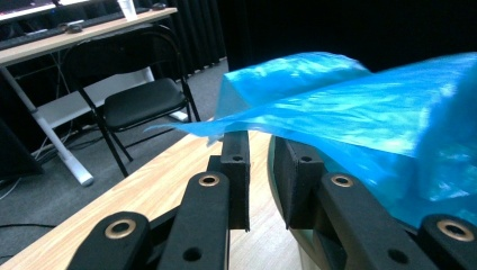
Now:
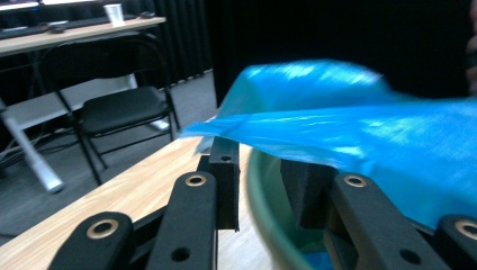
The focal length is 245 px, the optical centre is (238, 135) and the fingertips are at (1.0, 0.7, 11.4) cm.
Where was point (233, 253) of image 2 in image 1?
[258, 239]
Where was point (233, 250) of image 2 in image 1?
[258, 236]
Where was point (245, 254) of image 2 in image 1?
[271, 240]
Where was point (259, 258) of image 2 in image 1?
[284, 243]
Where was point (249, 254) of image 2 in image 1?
[274, 240]
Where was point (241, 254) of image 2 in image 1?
[266, 240]
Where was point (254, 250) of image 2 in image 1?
[279, 236]
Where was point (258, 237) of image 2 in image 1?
[282, 223]
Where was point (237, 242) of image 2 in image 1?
[262, 228]
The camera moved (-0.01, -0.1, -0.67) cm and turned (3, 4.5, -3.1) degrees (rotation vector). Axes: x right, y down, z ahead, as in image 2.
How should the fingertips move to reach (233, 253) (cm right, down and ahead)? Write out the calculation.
In image 1: (258, 239)
Lens distortion: small
Without the rotation = (258, 239) rotated by (-3, -4.5, 3.1) degrees = (233, 255)
Shift in y = 255 - 253 = 2 px, too small to triangulate
Depth by eye ~ 32.6 cm
Right of the camera ~ -0.7 cm
Down from the camera ~ 15.9 cm
Offset = (right, down, depth) - fingertips = (-0.7, 15.9, 32.6) - (1.0, 0.7, 11.4) = (-1.7, 15.2, 21.2) cm
Between the fingers? no
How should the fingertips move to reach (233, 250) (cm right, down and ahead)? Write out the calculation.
In image 1: (258, 236)
Lens distortion: small
Without the rotation = (258, 236) rotated by (-3, -4.5, 3.1) degrees = (233, 252)
Shift in y = 252 - 250 = 2 px, too small to triangulate
Depth by eye ~ 33.1 cm
Right of the camera = (x - centre x) * depth / focal length = (233 - 238) * 33.1 / 245 = -0.7 cm
Down from the camera = (y - centre y) * depth / focal length = (250 - 135) * 33.1 / 245 = 15.5 cm
Offset = (right, down, depth) - fingertips = (-0.7, 15.5, 33.1) - (1.0, 0.7, 11.4) = (-1.7, 14.8, 21.7) cm
Between the fingers? no
